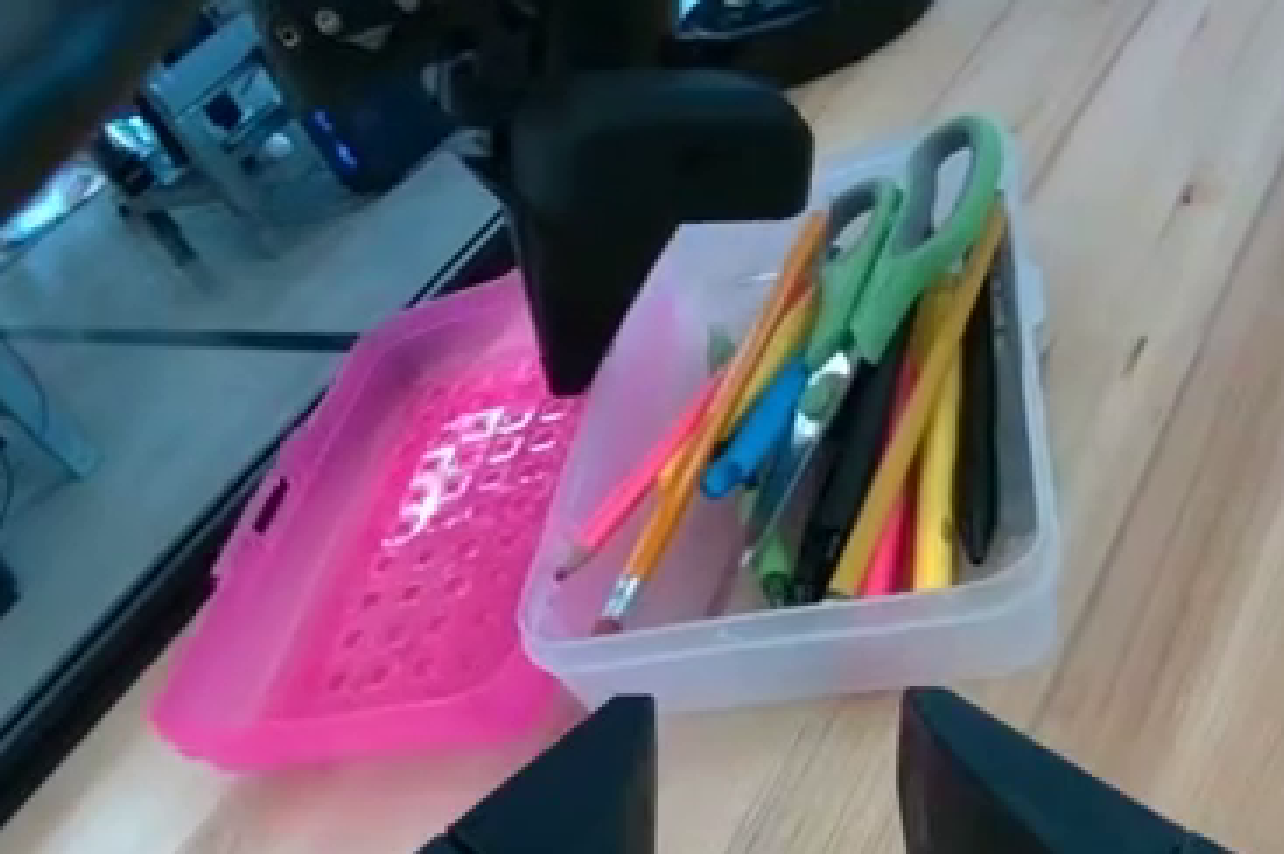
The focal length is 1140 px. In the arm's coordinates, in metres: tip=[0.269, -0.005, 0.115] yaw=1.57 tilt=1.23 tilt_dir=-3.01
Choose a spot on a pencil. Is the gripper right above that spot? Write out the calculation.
Pencil: at (946, 299)
Going straight down, the gripper lands: below the image
Offset right in the image ≈ 0.037 m
Offset up in the image ≈ 0.223 m
Image right, in the arm's axes = (cos(yaw), sin(yaw)) = (cos(1.57), sin(1.57)) = (0.001, 1.000)
Image up, in the arm's axes = (-sin(yaw), cos(yaw)) = (-1.000, 0.001)
Move = offset right * image right + offset up * image up = 0.037 * (0.001, 1.000) + 0.223 * (-1.000, 0.001) = (-0.223, 0.037) m
Target = tip + move = (0.269, -0.005) + (-0.223, 0.037) = (0.046, 0.032) m
Length of the move = sqrt((-0.223)^2 + 0.037^2) = 0.226 m
Lined up (within 0.02 m)? 0.226 >= 0.02, so no
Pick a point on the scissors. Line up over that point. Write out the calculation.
Scissors: at (876, 274)
Going straight down, the gripper lands: below the image
Offset right in the image ≈ 0.020 m
Offset up in the image ≈ 0.237 m
Image right, in the arm's axes = (cos(yaw), sin(yaw)) = (cos(1.57), sin(1.57)) = (0.001, 1.000)
Image up, in the arm's axes = (-sin(yaw), cos(yaw)) = (-1.000, 0.001)
Move = offset right * image right + offset up * image up = 0.020 * (0.001, 1.000) + 0.237 * (-1.000, 0.001) = (-0.237, 0.020) m
Target = tip + move = (0.269, -0.005) + (-0.237, 0.020) = (0.032, 0.015) m
Length of the move = sqrt((-0.237)^2 + 0.020^2) = 0.238 m
Lined up before moving (within 0.02 m)? 0.238 >= 0.02, so no
